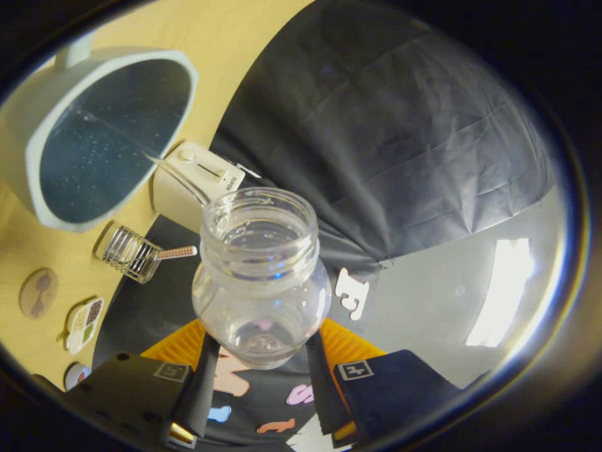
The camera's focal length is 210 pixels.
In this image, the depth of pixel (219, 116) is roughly 0.49m.
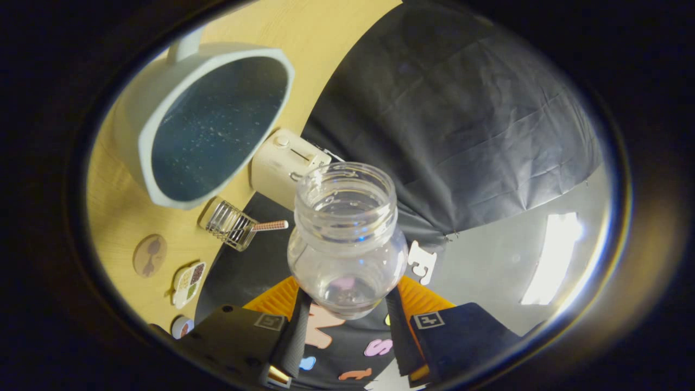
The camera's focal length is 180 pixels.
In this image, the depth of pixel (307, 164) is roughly 0.39m.
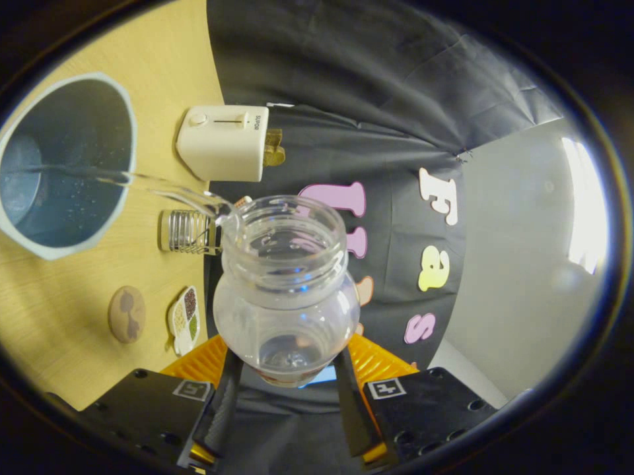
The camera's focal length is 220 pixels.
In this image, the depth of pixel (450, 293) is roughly 1.02m.
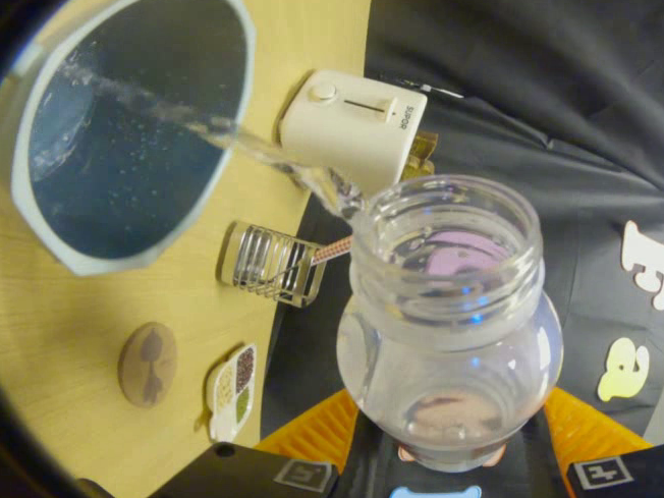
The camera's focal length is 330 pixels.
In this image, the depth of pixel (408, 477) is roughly 0.66m.
